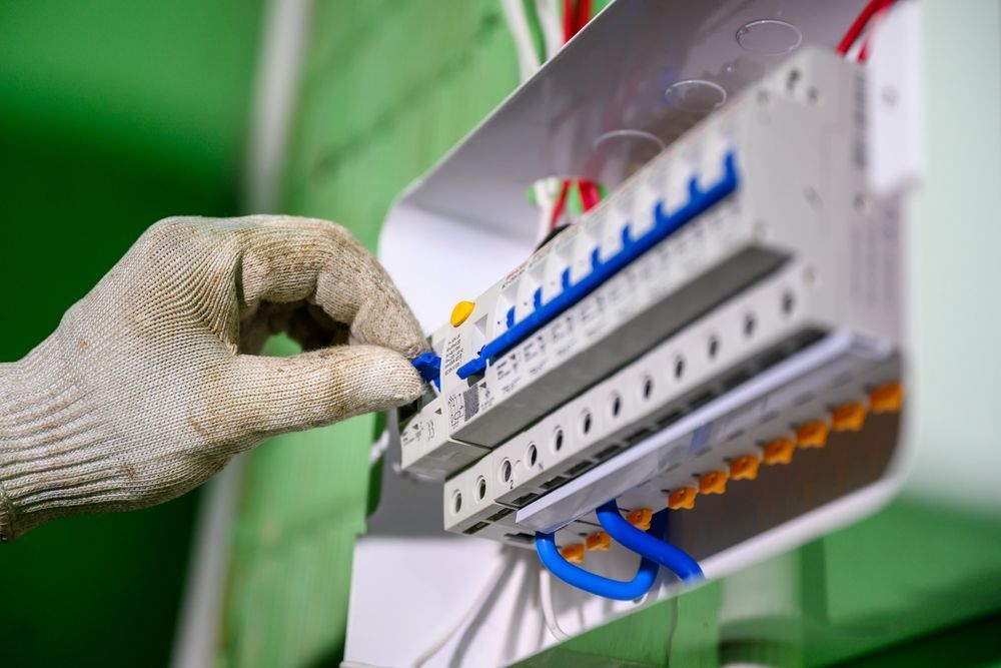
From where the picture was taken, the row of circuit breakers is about 490 mm away.
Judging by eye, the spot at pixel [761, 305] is 463 mm from the camera.
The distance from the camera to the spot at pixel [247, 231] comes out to 634 mm.
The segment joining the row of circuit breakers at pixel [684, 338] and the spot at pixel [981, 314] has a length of 87 mm.
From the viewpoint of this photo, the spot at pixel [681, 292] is 477 mm away.
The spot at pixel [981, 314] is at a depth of 457 mm.
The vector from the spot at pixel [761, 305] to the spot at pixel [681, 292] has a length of 26 mm.
